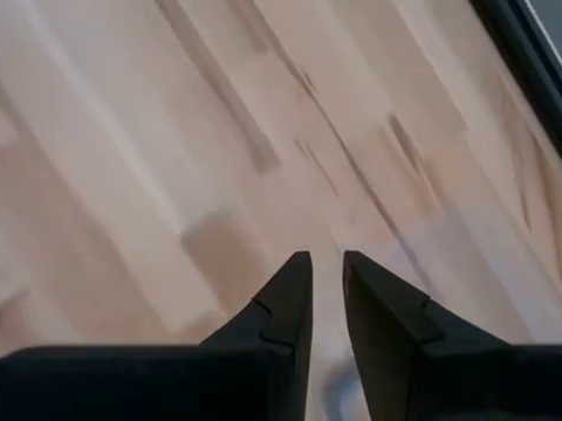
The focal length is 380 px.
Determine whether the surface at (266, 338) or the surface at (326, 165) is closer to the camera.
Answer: The surface at (266, 338)
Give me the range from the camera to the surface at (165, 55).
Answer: 251 millimetres
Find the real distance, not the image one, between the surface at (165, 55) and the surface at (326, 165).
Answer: 129 millimetres
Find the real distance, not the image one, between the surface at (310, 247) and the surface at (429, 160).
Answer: 106 millimetres
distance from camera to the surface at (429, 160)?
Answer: 271 millimetres
